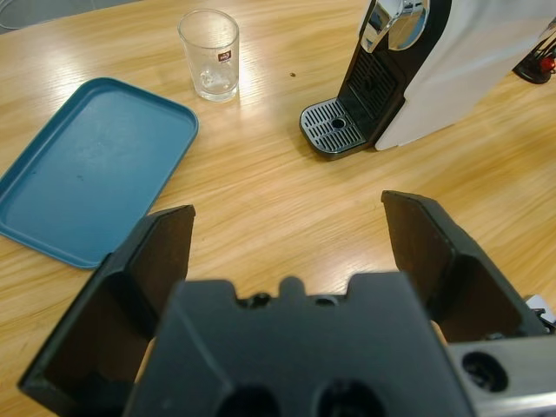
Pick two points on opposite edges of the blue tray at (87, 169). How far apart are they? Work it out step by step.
Actual size ≈ 24.1 cm
Edges: (31, 248), (156, 95)
Apparent size = sqrt((156 - 31)^2 + (248 - 95)^2) = 198 px
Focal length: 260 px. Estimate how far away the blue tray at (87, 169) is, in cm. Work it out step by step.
Distance = focal length * actual size / apparent size = 260 * 24.1 / 198 = 31.6 cm
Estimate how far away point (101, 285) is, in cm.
6.8
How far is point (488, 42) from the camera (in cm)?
24.8
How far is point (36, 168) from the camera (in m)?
0.308
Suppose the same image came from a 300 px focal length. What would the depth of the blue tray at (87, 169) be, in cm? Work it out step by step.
Distance = focal length * actual size / apparent size = 300 * 24.1 / 198 = 36.5 cm
